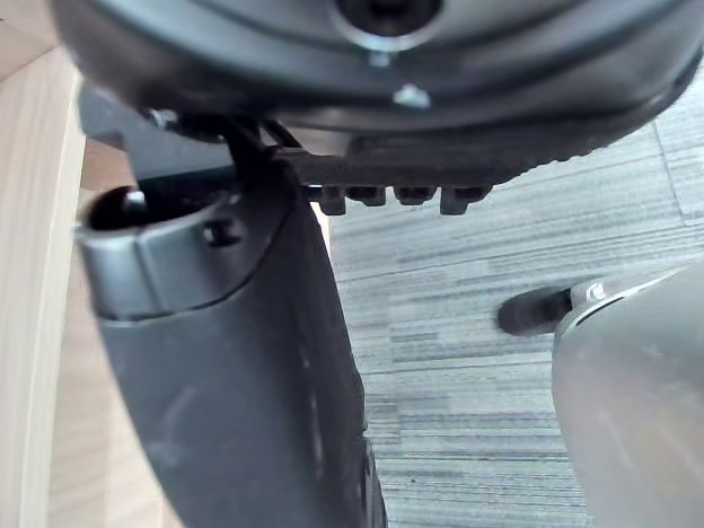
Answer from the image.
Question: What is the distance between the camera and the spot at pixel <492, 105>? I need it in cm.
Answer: 4.9 centimetres

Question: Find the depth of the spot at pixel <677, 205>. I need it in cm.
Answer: 50.0 centimetres

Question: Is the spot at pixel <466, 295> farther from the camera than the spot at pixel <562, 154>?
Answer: yep

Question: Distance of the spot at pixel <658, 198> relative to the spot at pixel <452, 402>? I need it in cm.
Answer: 46.0 centimetres

